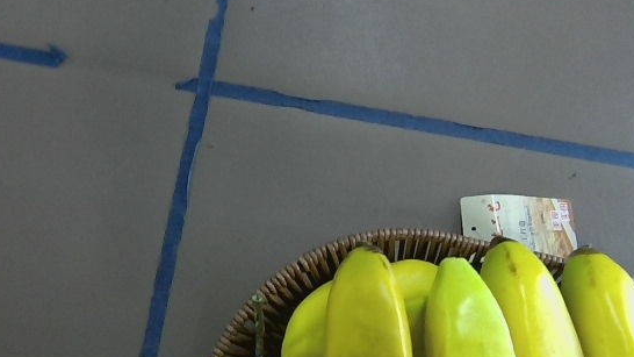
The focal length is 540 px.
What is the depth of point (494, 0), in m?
0.362
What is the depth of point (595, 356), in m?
0.242
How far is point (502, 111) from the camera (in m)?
0.350
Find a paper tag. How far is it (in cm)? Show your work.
Location: (538, 221)
Endpoints: (462, 219), (575, 228)
Apparent size = sqrt((575 - 462)^2 + (228 - 219)^2) = 113 px
True size ≈ 7.3 cm
Depth = focal length * true size / apparent size = 540 * 7.3 / 113 = 34.9 cm
